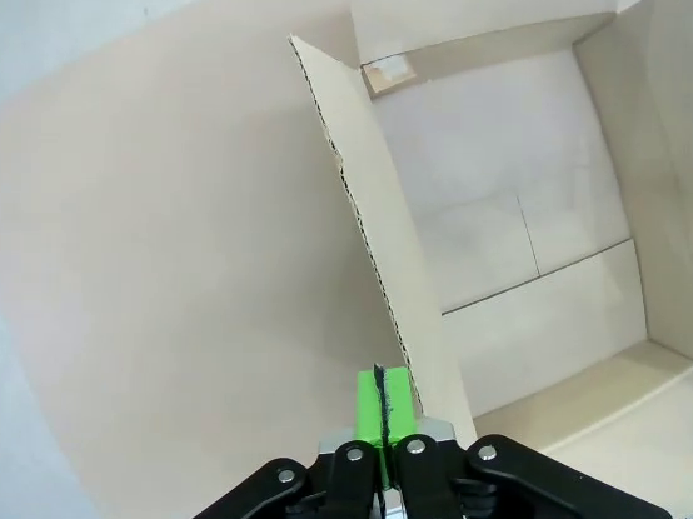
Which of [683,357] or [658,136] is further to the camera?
[683,357]

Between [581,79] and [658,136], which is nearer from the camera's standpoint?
[658,136]

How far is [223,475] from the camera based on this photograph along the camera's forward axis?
0.464 m

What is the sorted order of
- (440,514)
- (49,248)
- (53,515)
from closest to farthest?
1. (440,514)
2. (49,248)
3. (53,515)

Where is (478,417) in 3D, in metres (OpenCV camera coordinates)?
(0.142, 0.169, 0.454)

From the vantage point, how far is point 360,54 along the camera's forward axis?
301 millimetres

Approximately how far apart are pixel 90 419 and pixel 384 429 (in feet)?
1.587

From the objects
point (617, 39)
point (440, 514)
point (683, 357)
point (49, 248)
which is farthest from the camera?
point (49, 248)

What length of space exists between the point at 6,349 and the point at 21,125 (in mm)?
274

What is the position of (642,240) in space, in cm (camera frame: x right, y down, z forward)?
(31.9, -2.0, 41.7)

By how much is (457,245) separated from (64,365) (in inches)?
17.98

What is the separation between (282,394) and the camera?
45.1 centimetres

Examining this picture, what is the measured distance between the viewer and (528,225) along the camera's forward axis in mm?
431

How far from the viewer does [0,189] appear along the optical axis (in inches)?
16.53

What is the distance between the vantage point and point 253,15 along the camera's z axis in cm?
40.1

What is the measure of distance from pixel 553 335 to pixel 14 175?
631 mm

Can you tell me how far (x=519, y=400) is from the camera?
449 millimetres

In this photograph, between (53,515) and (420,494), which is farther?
(53,515)

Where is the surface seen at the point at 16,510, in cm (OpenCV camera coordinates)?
(-49.9, 38.6, 47.8)

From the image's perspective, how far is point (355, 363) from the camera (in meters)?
0.447

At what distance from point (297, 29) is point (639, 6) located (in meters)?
0.324

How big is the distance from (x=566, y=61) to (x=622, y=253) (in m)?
0.215

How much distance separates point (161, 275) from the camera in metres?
0.434
